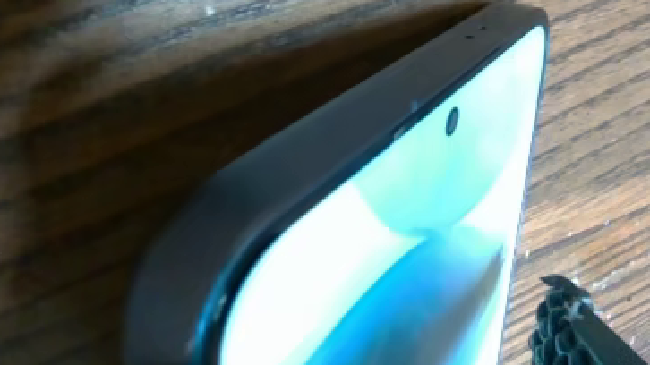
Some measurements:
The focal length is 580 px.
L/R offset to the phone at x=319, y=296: 0.7 cm left
